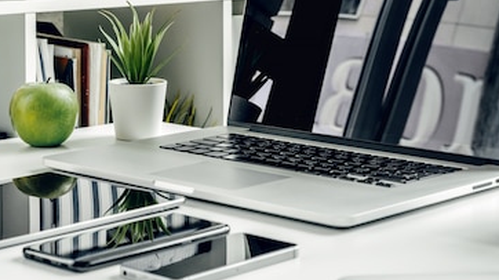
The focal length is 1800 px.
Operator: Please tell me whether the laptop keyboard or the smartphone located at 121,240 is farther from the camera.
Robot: laptop keyboard
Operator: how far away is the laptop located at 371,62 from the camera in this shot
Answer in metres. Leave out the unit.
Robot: 1.36
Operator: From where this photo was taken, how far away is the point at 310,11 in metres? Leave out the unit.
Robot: 1.40
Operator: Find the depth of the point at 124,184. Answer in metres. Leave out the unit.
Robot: 1.27
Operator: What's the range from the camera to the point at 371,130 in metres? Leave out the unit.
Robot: 1.35
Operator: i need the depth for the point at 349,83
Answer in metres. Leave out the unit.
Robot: 1.37
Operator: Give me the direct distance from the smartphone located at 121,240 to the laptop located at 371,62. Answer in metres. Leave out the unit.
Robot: 0.31
